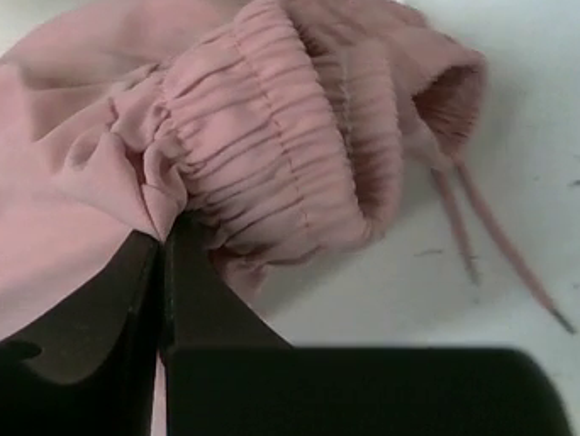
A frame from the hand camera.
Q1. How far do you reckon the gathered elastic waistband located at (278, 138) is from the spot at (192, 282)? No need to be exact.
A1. approx. 5 centimetres

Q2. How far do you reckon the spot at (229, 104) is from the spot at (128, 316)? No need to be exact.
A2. approx. 6 centimetres

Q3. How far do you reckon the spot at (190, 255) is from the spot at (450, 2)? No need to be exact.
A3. approx. 29 centimetres

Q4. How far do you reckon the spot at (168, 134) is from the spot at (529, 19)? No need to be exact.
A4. approx. 27 centimetres

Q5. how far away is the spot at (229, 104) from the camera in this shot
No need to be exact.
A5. approx. 14 centimetres

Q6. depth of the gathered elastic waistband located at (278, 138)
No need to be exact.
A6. approx. 14 centimetres

